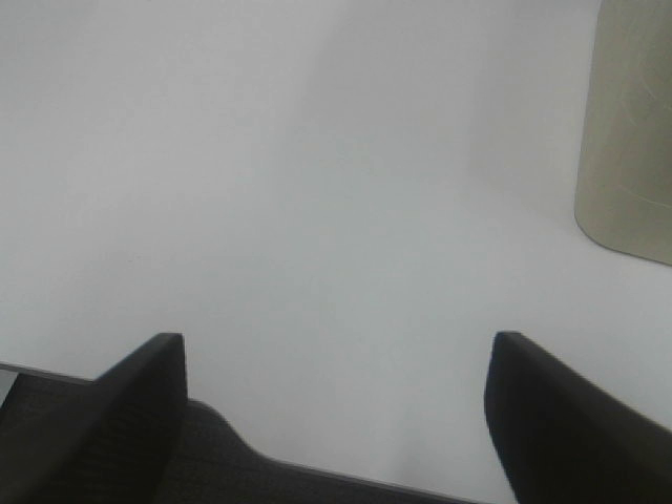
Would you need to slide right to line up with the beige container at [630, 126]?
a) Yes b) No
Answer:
a)
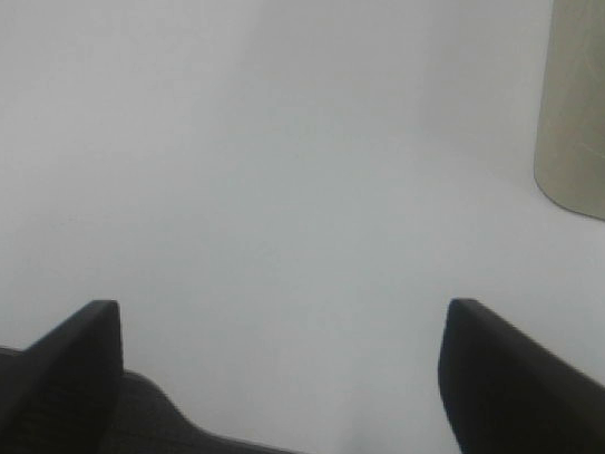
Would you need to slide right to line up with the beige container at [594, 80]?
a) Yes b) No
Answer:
a)
